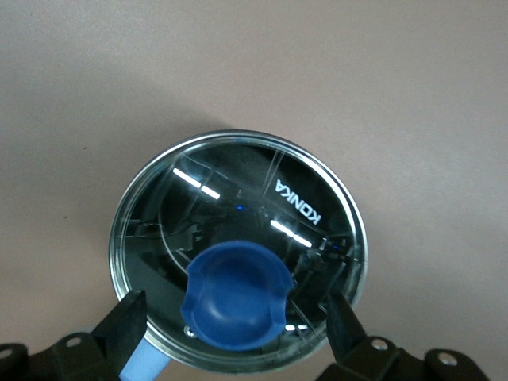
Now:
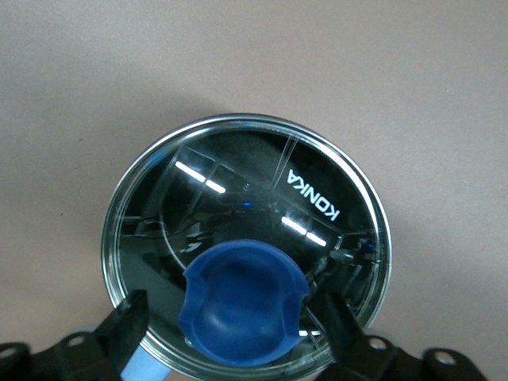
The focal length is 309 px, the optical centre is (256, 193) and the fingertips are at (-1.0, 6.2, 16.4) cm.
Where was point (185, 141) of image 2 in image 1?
[185, 153]
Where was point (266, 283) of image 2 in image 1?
[256, 278]
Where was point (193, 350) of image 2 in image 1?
[191, 340]
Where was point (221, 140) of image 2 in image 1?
[217, 150]
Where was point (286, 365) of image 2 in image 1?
[275, 353]
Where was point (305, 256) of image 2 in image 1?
[290, 255]
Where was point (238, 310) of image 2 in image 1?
[233, 301]
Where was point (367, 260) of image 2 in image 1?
[346, 259]
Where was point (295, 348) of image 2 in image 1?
[283, 338]
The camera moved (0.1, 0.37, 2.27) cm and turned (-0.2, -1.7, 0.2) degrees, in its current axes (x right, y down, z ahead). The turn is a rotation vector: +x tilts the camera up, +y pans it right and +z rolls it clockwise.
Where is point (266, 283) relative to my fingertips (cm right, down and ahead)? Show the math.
Match in image 1: (256, 278)
Lens distortion: small
Corrected for the turn = (256, 278) rotated by (0.2, 1.7, -0.2) degrees = (265, 277)
Disparity in y = 277 − 283 = -6 px, too small to triangulate
Depth by eye ≈ 15.6 cm
Right of the camera = (x − centre x) × depth / focal length = (266 − 256) × 15.6 / 309 = 0.5 cm
Down from the camera = (y − centre y) × depth / focal length = (283 − 193) × 15.6 / 309 = 4.5 cm
Offset = (right, down, depth) − fingertips = (0.5, 4.5, 15.6) − (-1.0, 6.2, 16.4) = (1.5, -1.7, -0.8) cm
Between the fingers? maybe
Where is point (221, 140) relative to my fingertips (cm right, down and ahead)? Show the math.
Match in image 1: (217, 150)
Lens distortion: small
Corrected for the turn = (217, 150) rotated by (0.2, 1.7, -0.2) degrees = (226, 149)
Disparity in y = 149 − 140 = 9 px, too small to triangulate
Depth by eye ≈ 19.0 cm
Right of the camera = (x − centre x) × depth / focal length = (221 − 256) × 19.0 / 309 = -2.2 cm
Down from the camera = (y − centre y) × depth / focal length = (140 − 193) × 19.0 / 309 = -3.3 cm
Offset = (right, down, depth) − fingertips = (-2.2, -3.3, 19.0) − (-1.0, 6.2, 16.4) = (-1.2, -9.5, 2.6) cm
Between the fingers? no
